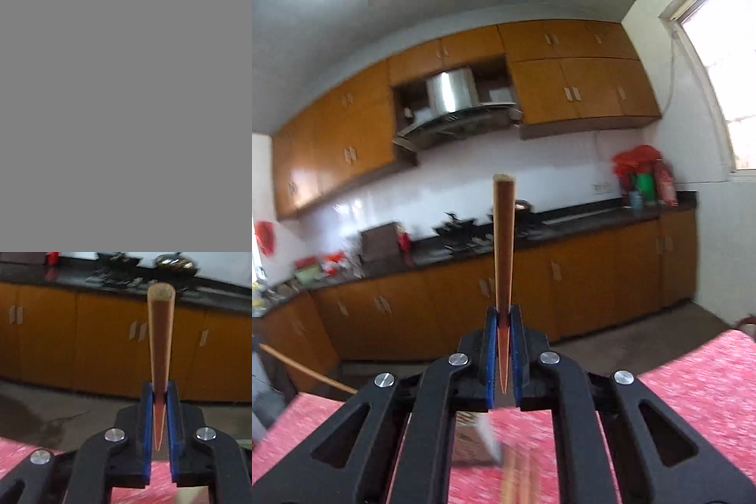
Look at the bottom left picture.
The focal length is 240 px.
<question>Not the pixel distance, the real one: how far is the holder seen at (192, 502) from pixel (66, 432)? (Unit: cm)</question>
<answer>about 115.8 cm</answer>
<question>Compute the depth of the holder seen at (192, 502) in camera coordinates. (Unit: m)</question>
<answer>about 0.321 m</answer>
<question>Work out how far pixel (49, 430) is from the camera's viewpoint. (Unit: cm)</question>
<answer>about 137.4 cm</answer>
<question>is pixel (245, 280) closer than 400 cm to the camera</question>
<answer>yes</answer>
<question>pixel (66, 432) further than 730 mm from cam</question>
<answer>yes</answer>
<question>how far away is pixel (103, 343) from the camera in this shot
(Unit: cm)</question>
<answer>about 145.9 cm</answer>
